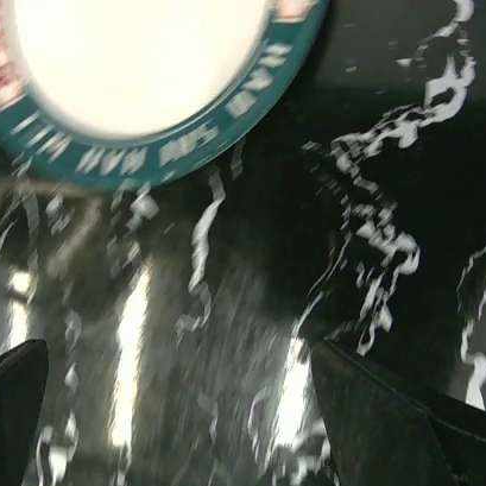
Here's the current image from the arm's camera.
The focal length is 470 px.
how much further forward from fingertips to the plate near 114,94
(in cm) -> Along the tool axis, the plate near 114,94 sits beyond the tool tip by 15.5 centimeters.
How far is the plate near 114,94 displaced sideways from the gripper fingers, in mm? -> The lateral offset of the plate near 114,94 from the gripper fingertips is 34 millimeters to the left.
